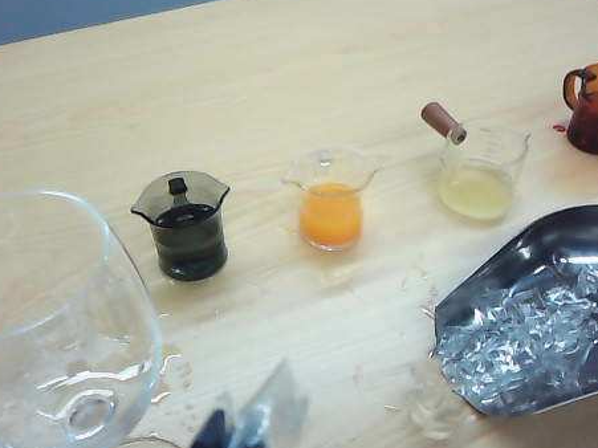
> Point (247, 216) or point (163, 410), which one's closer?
point (163, 410)
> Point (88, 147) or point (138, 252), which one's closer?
point (138, 252)
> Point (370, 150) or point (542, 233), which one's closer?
point (542, 233)
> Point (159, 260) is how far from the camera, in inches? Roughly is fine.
roughly 17 inches
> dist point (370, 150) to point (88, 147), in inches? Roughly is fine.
roughly 10 inches
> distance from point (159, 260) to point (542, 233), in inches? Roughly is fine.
roughly 10 inches
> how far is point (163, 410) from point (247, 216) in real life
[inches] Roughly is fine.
roughly 7 inches
